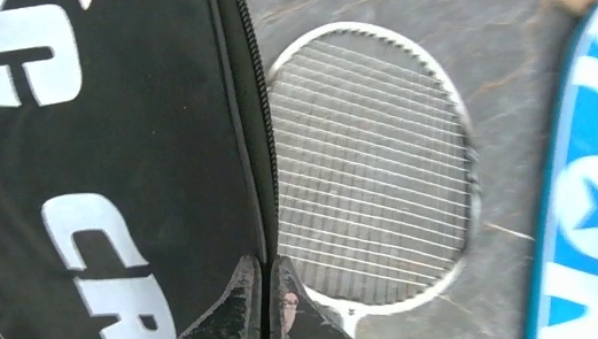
Prompt: camera to the black CROSSWAY cover at (65, 135) distance pls
A rough figure will do.
Response: 202 millimetres

Prompt: Which is further off, the surface at (165, 101) or the surface at (523, 144)?
Response: the surface at (523, 144)

Prompt: Along the viewing direction, how far away is the surface at (110, 62)? A rough figure will do.
Response: 187 millimetres

Prompt: From where this photo was taken, how far away is the surface at (31, 37)? A rough figure will do.
Response: 200 millimetres

Prompt: Looking at this photo, what's the depth of the surface at (394, 84)? A rough figure will do.
Response: 437 millimetres

Prompt: What's the depth of the surface at (76, 136) in this frame? A rough figure will do.
Response: 200 millimetres

Prompt: From where this photo was taken, how far away is the surface at (518, 31)? A rough figure will do.
Response: 493 millimetres

